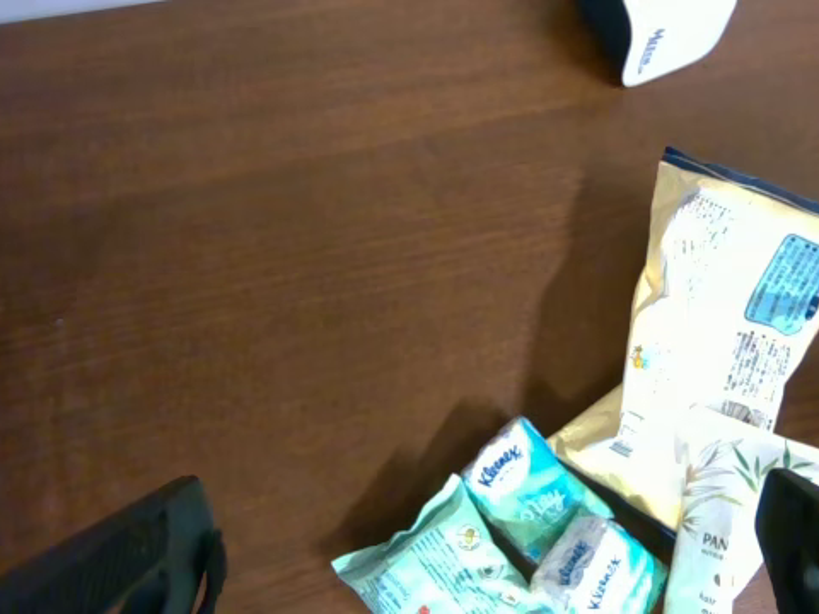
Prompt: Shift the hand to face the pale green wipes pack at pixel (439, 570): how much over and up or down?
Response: 0.025 m left, 0.177 m down

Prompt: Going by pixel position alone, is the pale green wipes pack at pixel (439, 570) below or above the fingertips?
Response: below

